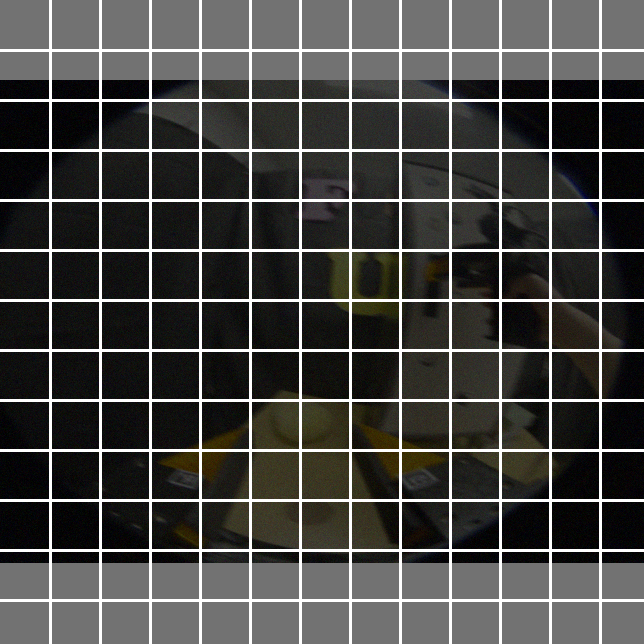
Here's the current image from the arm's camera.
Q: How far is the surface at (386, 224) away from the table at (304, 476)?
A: 119.3 cm.
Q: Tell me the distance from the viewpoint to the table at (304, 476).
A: 42.8 cm.
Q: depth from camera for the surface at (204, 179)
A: 70.2 cm.
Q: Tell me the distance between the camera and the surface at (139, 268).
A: 53.0 cm.
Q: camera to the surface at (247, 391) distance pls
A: 97.7 cm.
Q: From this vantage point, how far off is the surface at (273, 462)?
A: 46.8 cm.
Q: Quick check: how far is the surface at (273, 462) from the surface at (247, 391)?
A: 56.5 cm.
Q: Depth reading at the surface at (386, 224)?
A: 94.0 cm.
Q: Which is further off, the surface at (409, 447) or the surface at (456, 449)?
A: The surface at (456, 449).
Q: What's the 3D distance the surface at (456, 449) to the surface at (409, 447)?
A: 73.0 cm.
